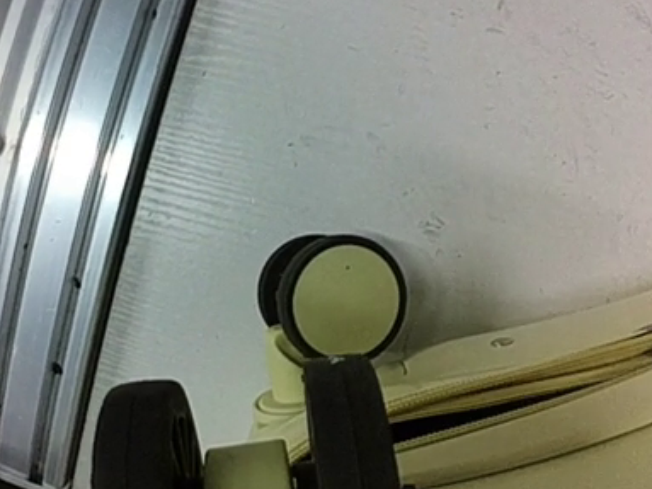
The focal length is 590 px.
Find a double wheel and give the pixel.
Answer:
(351, 471)

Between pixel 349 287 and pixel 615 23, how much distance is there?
0.692 feet

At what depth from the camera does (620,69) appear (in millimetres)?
288

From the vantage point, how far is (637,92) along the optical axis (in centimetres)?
29.0

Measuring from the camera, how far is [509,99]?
28.5 cm

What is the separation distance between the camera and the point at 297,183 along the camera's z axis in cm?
28.1

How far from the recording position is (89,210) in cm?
26.6

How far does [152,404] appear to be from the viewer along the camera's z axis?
3.67 inches

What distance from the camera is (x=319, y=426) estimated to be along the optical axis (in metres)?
0.092

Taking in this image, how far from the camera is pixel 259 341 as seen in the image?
0.942 ft

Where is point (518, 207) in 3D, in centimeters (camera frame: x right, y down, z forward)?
(9.9, -1.9, 29.1)

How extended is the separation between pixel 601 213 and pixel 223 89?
0.208 meters

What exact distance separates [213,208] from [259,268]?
3.7cm

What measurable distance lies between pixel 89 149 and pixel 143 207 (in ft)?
0.129

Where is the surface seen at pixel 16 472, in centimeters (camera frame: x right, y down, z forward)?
(-16.7, 12.8, 27.4)
